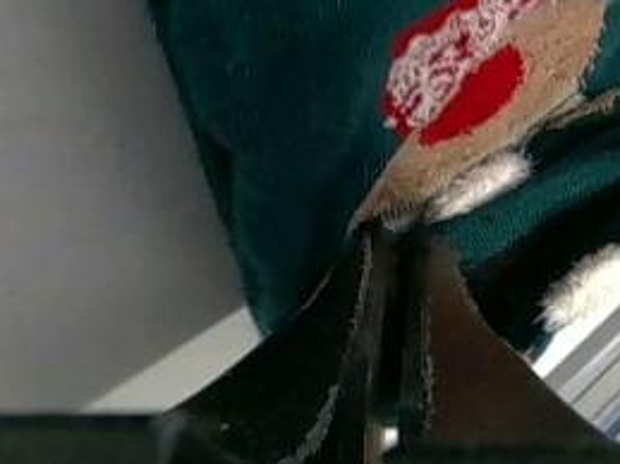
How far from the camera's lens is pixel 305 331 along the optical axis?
10.2 centimetres

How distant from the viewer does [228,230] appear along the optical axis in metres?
0.128

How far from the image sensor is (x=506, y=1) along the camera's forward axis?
120mm

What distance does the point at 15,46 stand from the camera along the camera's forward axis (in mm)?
96

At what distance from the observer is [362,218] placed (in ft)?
0.428

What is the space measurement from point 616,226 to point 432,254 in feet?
0.143

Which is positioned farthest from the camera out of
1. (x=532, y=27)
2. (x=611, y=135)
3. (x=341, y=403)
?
(x=611, y=135)

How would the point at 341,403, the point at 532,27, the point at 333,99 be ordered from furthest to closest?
the point at 532,27 > the point at 333,99 > the point at 341,403

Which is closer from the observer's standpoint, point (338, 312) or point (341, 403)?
point (341, 403)

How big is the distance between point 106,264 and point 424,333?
4.4 cm

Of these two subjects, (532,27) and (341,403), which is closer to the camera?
(341,403)

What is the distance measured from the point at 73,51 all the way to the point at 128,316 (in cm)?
4.3

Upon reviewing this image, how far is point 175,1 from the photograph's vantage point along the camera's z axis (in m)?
0.094

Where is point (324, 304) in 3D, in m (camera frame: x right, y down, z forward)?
(0.002, 0.008, 0.110)

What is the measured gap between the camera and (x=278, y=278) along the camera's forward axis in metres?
0.128

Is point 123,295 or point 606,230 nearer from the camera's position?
point 123,295

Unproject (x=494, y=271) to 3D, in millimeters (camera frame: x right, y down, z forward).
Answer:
(30, 6, 152)

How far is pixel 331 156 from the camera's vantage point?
11.2cm

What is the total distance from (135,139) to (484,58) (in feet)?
0.154

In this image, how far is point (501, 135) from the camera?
0.140 m

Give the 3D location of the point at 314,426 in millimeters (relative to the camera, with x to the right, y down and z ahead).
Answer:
(1, 15, 76)

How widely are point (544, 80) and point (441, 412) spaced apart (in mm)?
74
